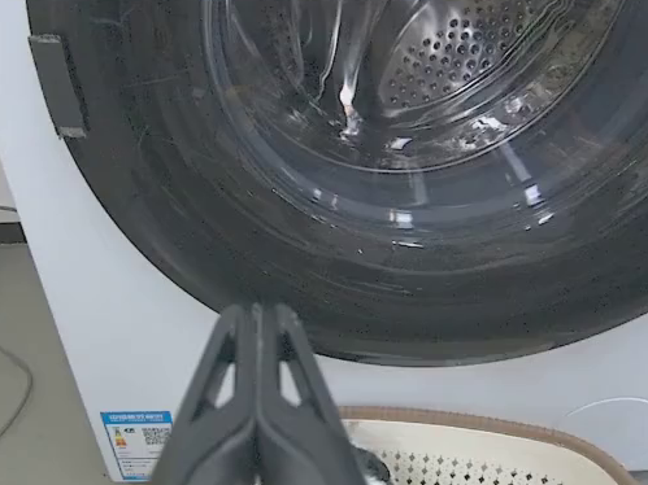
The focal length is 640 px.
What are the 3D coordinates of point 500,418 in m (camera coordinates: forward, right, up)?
(0.557, 0.153, -0.154)

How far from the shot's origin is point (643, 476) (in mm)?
683

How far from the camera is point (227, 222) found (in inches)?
17.19

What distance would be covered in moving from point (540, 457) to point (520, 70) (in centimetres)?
32.7

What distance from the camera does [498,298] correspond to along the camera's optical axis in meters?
0.464

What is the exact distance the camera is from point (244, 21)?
41.7 centimetres

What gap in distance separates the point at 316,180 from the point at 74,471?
474 millimetres

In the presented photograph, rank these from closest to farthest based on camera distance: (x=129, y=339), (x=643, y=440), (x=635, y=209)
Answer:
(x=635, y=209), (x=129, y=339), (x=643, y=440)

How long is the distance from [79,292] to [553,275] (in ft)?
1.183

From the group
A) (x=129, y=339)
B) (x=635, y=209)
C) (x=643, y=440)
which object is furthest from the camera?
(x=643, y=440)

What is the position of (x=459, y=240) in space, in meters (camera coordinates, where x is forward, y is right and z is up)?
(0.472, 0.097, 0.000)

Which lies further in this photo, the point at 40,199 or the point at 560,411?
the point at 560,411

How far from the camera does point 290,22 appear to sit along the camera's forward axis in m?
0.429

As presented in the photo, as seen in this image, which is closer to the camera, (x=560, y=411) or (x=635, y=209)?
(x=635, y=209)

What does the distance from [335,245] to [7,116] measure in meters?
0.240

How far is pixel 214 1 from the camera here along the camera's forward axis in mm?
402

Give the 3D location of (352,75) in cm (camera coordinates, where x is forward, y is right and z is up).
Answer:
(45.5, 1.9, 11.6)

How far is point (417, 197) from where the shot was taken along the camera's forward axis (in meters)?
0.495

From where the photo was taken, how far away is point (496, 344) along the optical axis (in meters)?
0.483

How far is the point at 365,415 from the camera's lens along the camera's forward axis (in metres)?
0.568

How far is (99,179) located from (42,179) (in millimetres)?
59

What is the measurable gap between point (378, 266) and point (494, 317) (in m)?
0.093
